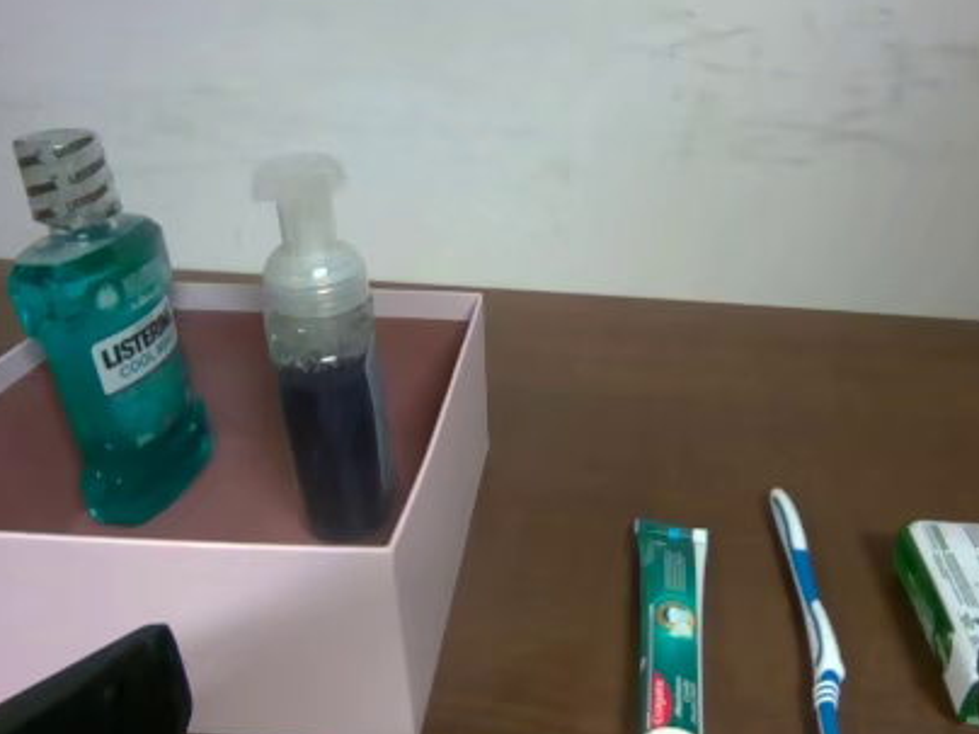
Q1. Gripper's leading side when heading for the toothpaste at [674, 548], camera view: left or right?
A1. Right.

Q2. To look directly at the toothpaste, should a person sharing the camera's viewpoint turn left or right?
A2. Right.

Q3. If the photo were rotated 360 degrees, which side would the teal Listerine mouthwash bottle at [93, 272] end up on, left or right?
A3. Left.

Q4. Which side of the image is free of the teal Listerine mouthwash bottle at [93, 272], right or left?
A4. Right.

